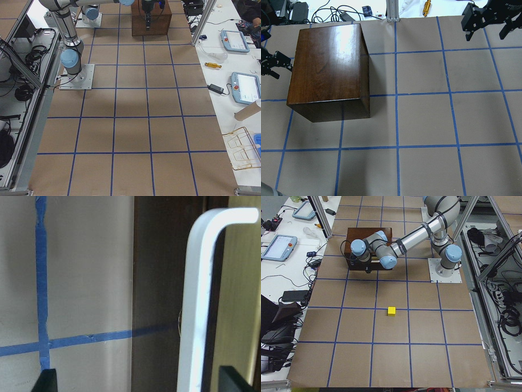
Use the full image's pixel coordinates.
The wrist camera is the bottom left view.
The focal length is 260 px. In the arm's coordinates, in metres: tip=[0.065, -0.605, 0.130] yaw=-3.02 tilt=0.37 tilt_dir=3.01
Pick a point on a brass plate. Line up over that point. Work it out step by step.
Brass plate: at (242, 282)
Where the gripper would land: (84, 308)
Gap right in the image ≈ 0.049 m
Gap up in the image ≈ 0.057 m
Image right, in the arm's axes = (cos(yaw), sin(yaw)) = (cos(-3.02), sin(-3.02)) = (-0.993, -0.121)
Image up, in the arm's axes = (-sin(yaw), cos(yaw)) = (0.121, -0.993)
Move = gap right · image right + gap up · image up = 0.049 · (-0.993, -0.121) + 0.057 · (0.121, -0.993) = (-0.042, -0.063) m
New position = tip + move = (0.065, -0.605) + (-0.042, -0.063) = (0.023, -0.668) m
Length of the move = √((-0.042)² + (-0.063)²) = 0.076 m
Lined up before the move (within 0.02 m)? 0.076 ≥ 0.02, so no
